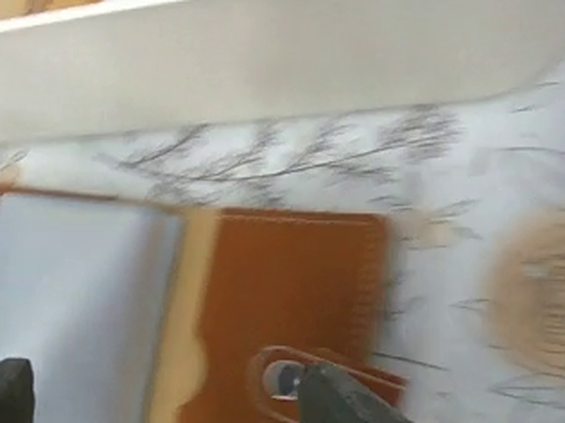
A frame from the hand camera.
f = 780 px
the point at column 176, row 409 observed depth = 23 cm.
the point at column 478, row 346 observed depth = 22 cm.
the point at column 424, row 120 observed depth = 24 cm.
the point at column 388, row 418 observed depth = 11 cm.
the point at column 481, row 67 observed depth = 21 cm.
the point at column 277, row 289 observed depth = 23 cm.
